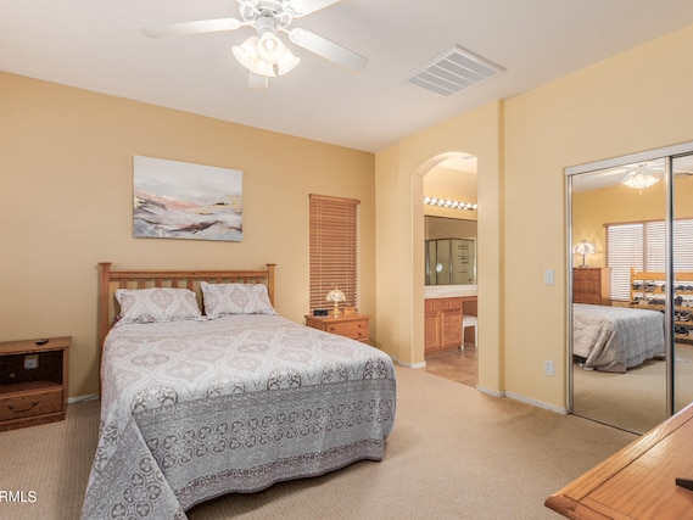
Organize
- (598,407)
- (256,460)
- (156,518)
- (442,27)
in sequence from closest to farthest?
1. (156,518)
2. (256,460)
3. (442,27)
4. (598,407)

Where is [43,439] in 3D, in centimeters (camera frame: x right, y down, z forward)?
(-220, 130, 269)

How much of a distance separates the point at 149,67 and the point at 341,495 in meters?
3.44

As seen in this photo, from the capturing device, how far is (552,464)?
2399mm

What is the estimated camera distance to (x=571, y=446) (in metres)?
2.65

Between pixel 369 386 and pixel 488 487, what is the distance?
0.86m

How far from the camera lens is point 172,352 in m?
2.38

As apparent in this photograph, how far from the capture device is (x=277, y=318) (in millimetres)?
3703

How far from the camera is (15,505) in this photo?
6.42 ft

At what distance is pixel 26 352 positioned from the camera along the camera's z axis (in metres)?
2.84

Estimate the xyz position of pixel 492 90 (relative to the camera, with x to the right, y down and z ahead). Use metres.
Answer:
(1.34, -1.55, 3.47)

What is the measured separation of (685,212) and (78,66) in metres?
4.72

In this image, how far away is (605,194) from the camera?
120 inches

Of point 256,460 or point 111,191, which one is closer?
point 256,460

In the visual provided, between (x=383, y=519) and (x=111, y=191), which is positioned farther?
(x=111, y=191)

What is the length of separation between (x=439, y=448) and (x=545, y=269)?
1824 millimetres

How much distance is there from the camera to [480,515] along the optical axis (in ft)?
6.28

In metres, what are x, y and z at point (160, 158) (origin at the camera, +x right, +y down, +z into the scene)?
(-1.90, -1.03, 3.80)

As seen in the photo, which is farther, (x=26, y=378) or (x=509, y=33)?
(x=26, y=378)

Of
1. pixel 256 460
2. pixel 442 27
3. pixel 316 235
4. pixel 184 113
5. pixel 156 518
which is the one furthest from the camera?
pixel 316 235

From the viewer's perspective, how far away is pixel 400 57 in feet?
9.66

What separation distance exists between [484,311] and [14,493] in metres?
3.76

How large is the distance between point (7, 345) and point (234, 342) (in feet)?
6.53
